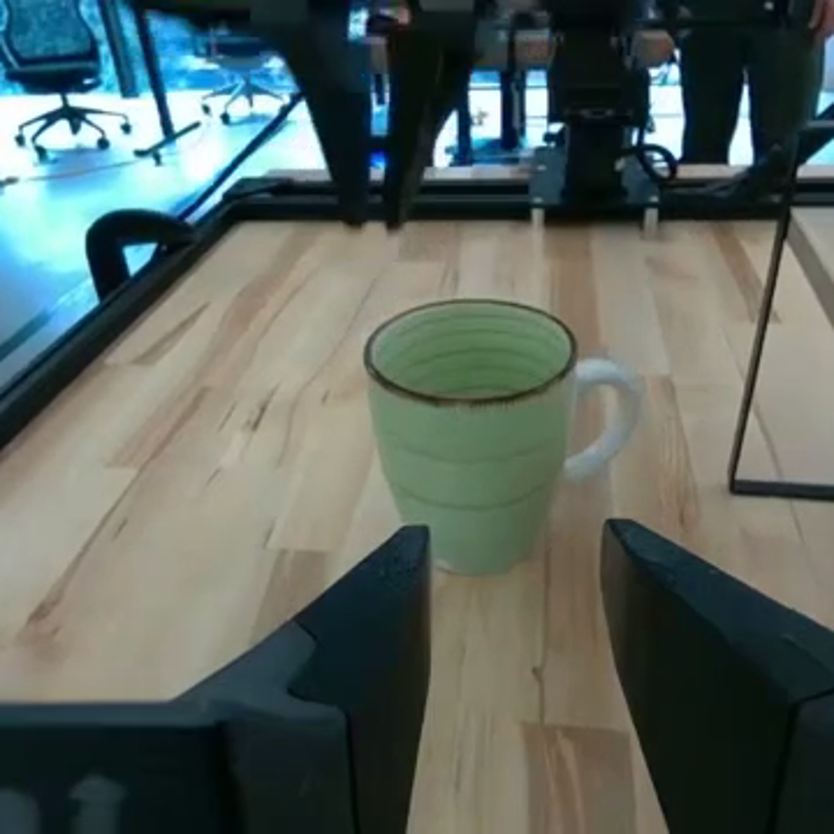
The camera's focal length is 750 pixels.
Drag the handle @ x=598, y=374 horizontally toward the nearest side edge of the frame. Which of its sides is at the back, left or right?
left
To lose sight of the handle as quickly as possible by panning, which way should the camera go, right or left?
left
